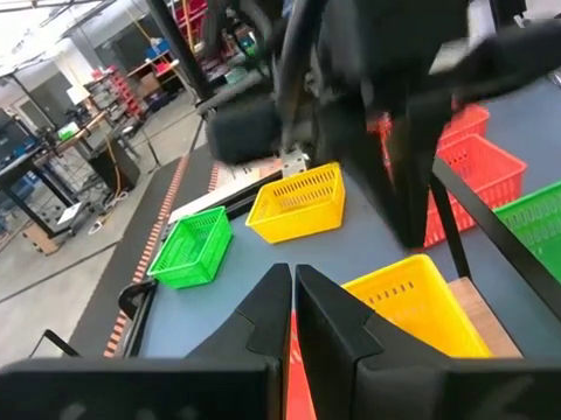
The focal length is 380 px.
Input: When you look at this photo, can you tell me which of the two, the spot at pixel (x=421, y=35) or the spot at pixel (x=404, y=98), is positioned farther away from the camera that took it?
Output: spot at pixel (x=404, y=98)
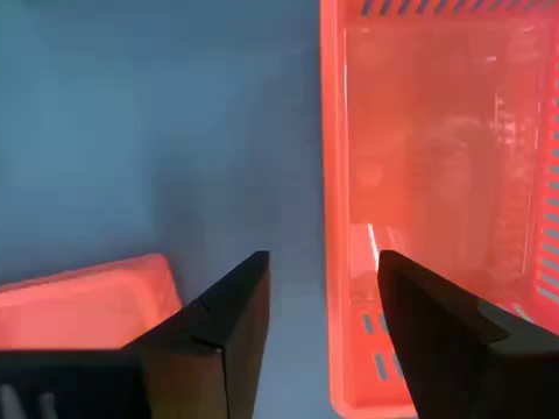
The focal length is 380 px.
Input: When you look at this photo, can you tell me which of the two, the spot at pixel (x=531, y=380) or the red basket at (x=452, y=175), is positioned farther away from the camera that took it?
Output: red basket at (x=452, y=175)
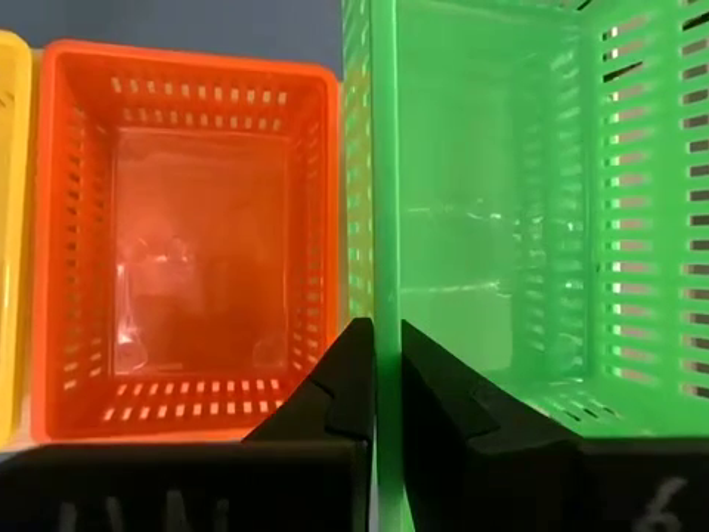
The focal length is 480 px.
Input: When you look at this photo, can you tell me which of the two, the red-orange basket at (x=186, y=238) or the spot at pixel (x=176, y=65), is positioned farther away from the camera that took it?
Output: red-orange basket at (x=186, y=238)
